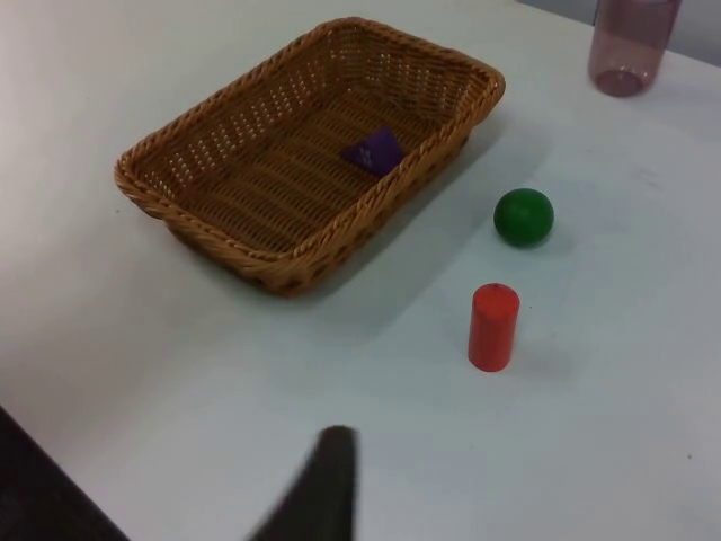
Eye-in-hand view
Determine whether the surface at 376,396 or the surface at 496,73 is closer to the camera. The surface at 376,396
